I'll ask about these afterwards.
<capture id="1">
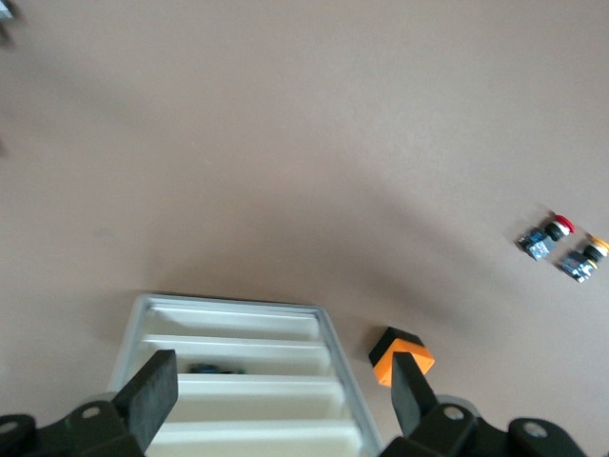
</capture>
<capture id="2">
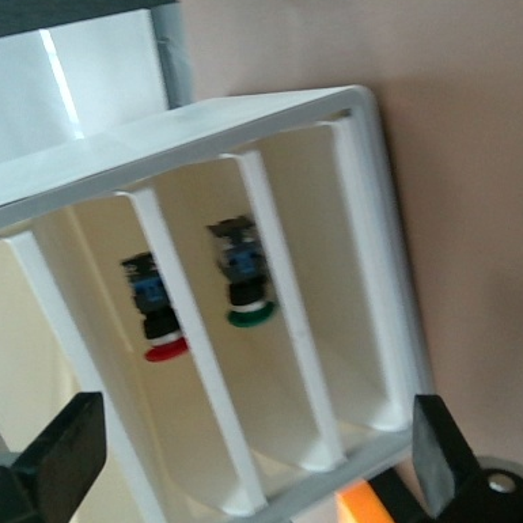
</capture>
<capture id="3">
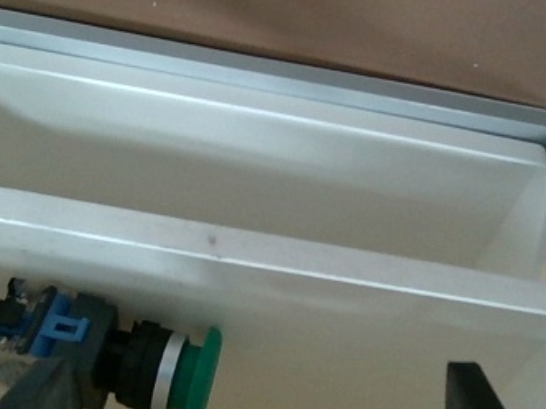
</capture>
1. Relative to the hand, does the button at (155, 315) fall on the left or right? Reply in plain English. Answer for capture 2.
Measured against the claw, the button at (155, 315) lies left.
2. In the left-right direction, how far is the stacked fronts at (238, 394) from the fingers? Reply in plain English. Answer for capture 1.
For the fingers to line up with the stacked fronts at (238, 394), the hand should shift 0.073 m to the left.
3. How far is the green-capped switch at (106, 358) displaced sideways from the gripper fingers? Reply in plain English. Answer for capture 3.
Relative to the jaws, the side-to-side position of the green-capped switch at (106, 358) is 0.055 m to the left.
